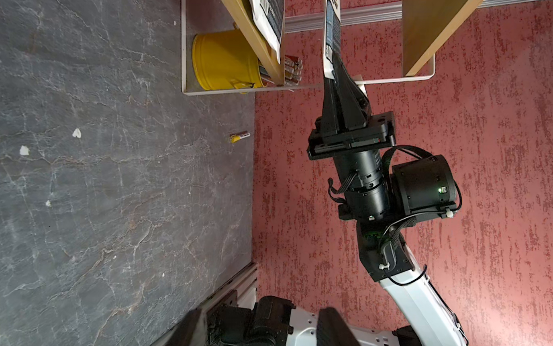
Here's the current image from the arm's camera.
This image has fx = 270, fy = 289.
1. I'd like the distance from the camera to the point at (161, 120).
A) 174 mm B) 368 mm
B) 368 mm
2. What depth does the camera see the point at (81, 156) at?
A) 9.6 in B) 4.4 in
A) 9.6 in
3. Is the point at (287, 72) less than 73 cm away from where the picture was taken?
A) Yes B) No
A) Yes
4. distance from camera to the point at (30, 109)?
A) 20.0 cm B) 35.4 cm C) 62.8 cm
A) 20.0 cm
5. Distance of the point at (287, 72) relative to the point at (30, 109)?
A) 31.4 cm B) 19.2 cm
A) 31.4 cm
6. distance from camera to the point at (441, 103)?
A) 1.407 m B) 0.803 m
B) 0.803 m
